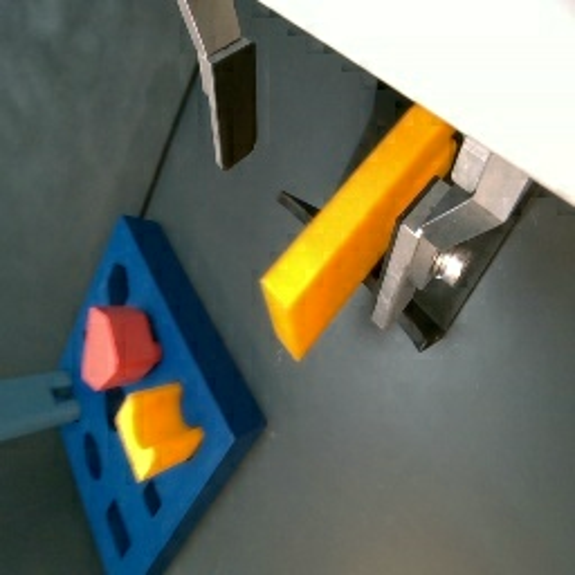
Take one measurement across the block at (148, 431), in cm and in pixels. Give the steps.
Actual size ≈ 5.1 cm
Edges: (124, 444), (180, 416)
Apparent size = √((180 - 124)² + (444 - 416)²) = 63 px
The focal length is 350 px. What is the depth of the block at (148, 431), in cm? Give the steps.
Depth = focal length · actual size / apparent size = 350 · 5.1 / 63 = 28.3 cm
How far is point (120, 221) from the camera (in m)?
0.382
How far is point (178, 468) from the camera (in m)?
0.327
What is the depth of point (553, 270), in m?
0.220
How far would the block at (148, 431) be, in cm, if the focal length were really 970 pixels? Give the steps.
Depth = focal length · actual size / apparent size = 970 · 5.1 / 63 = 78.5 cm
